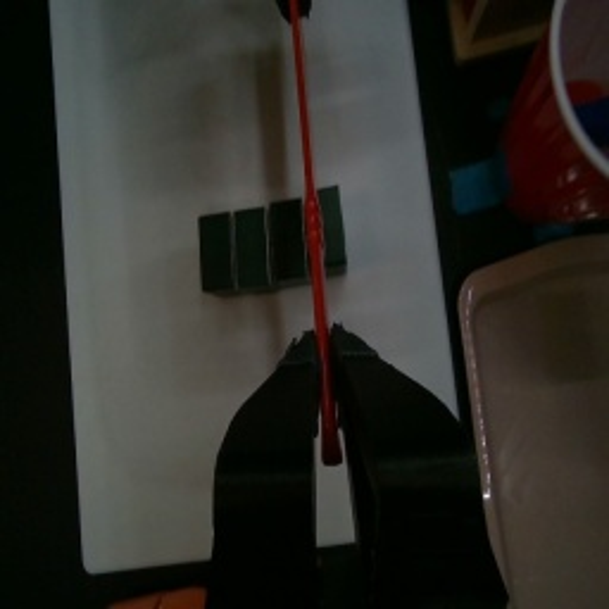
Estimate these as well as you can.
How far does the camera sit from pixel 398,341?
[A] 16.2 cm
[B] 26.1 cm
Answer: [B] 26.1 cm
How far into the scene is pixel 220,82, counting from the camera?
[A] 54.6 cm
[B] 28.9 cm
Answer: [B] 28.9 cm
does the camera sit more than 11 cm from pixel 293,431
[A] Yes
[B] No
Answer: [B] No
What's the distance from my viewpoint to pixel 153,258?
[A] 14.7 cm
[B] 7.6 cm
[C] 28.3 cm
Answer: [C] 28.3 cm
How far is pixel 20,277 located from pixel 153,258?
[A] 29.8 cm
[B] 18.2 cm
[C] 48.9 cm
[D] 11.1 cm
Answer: [D] 11.1 cm
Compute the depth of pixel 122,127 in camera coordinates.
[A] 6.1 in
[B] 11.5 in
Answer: [B] 11.5 in
